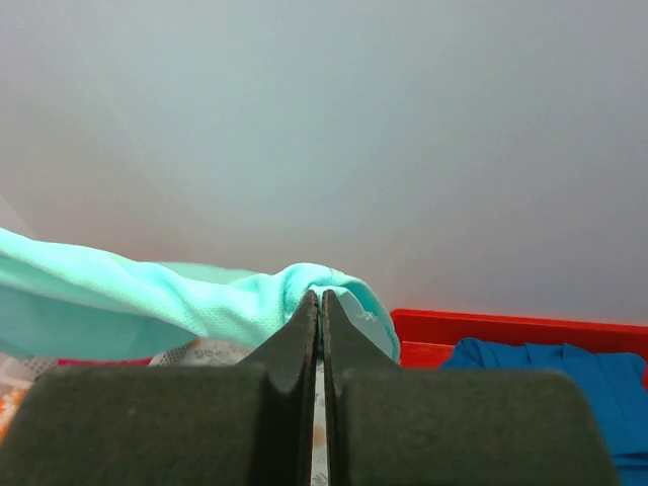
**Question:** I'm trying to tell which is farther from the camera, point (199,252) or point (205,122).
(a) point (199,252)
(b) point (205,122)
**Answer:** a

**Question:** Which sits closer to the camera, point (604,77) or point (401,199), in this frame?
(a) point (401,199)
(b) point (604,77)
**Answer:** b

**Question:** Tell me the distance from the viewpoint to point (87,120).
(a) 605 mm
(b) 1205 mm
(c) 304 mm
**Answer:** a

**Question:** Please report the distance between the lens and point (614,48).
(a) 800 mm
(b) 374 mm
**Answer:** b

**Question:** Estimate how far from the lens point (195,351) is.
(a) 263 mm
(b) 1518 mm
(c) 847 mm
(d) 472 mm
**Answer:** c

